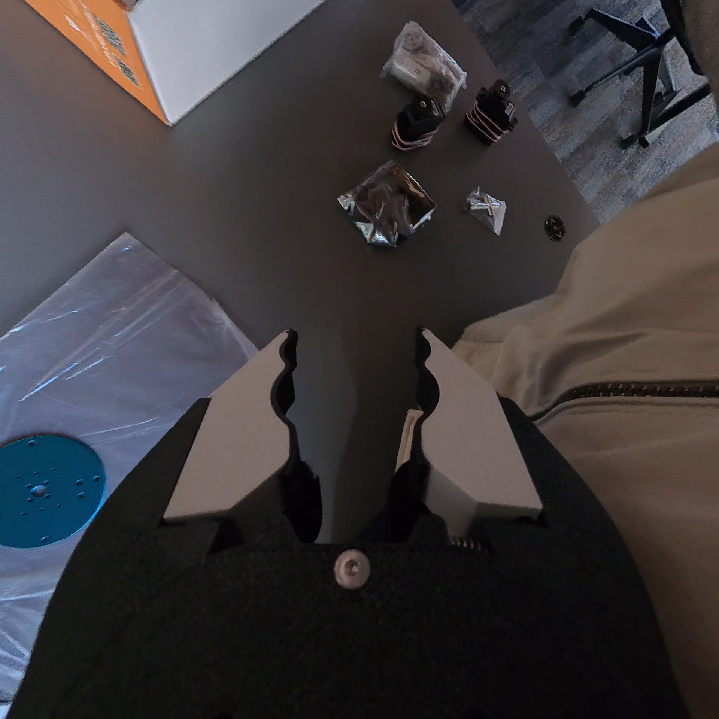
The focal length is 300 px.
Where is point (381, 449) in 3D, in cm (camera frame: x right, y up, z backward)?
(2.2, -9.2, -30.6)

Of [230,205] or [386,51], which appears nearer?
[230,205]

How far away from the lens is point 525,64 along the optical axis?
1.433 metres

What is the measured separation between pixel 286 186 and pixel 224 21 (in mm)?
119

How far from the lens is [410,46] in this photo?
31.5cm

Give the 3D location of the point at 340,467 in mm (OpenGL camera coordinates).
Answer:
(-18, -105, -293)

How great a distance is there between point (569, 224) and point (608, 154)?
1785mm

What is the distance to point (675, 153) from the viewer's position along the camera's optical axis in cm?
174.5

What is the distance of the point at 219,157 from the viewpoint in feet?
0.909

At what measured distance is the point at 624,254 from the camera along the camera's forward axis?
183 millimetres

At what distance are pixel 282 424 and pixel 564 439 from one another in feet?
0.567

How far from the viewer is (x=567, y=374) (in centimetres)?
19.6

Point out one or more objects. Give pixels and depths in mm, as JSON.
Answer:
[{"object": "bench", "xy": [241, 218], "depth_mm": 279}]

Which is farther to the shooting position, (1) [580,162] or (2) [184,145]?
(1) [580,162]

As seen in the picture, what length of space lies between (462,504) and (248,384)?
0.070 metres

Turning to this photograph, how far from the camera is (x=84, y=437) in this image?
9.21 inches

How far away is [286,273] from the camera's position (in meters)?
0.289

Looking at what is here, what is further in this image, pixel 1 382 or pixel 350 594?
pixel 1 382
